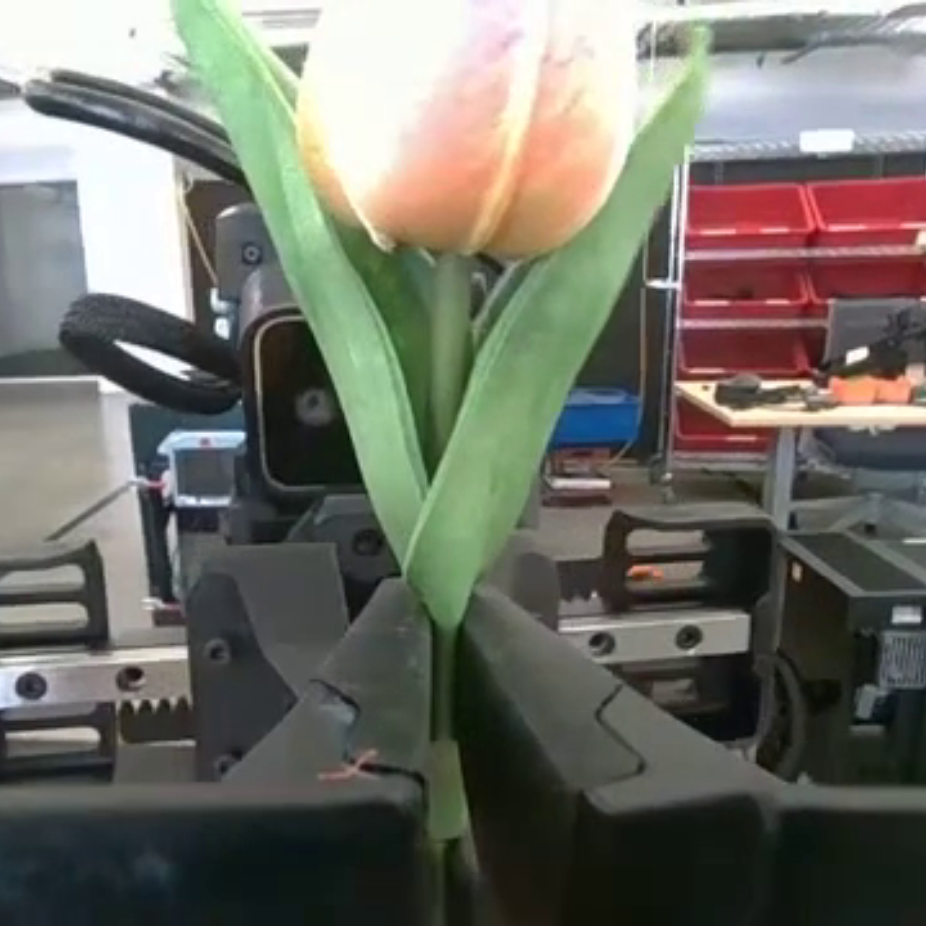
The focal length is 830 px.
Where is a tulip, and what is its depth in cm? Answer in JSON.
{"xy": [472, 93], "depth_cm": 8.0}
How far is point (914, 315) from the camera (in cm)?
307.9
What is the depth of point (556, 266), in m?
0.091
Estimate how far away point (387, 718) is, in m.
0.067
